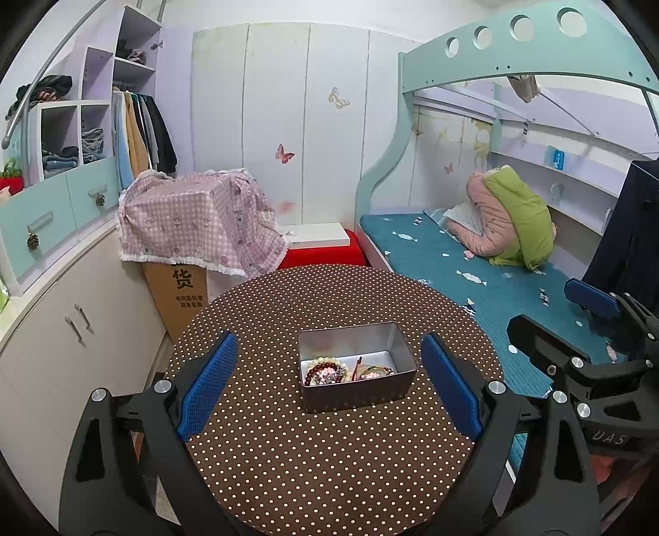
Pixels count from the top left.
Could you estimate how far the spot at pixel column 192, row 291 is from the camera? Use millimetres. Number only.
1070
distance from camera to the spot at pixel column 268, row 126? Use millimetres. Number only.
1395
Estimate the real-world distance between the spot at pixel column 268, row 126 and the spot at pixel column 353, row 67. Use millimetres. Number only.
690
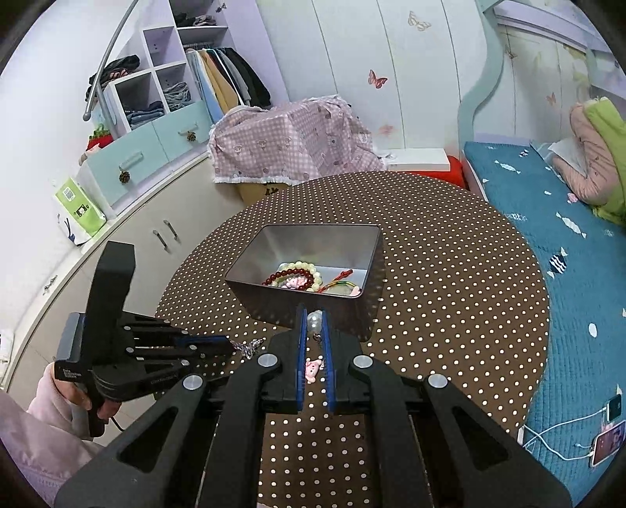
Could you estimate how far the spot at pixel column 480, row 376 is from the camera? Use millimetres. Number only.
149
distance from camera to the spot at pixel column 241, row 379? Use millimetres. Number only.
66
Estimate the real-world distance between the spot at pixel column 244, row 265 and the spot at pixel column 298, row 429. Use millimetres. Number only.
179
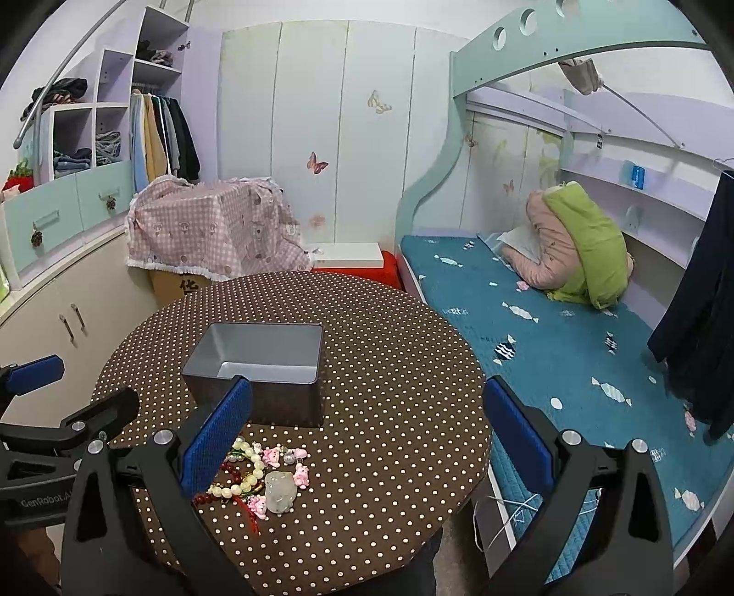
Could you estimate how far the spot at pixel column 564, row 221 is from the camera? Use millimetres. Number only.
1039
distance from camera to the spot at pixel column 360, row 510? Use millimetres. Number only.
191
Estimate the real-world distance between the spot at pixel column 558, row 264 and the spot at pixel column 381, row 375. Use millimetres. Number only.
1115
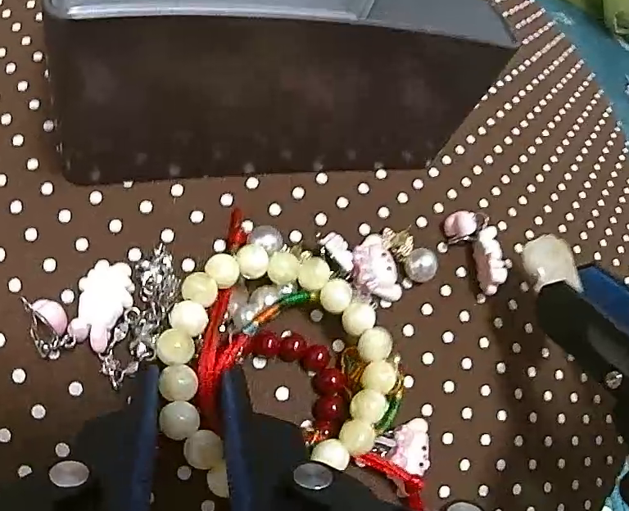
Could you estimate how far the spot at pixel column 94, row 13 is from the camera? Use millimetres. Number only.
93
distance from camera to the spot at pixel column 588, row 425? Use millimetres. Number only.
177
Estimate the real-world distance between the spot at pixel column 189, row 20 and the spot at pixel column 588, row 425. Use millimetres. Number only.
202
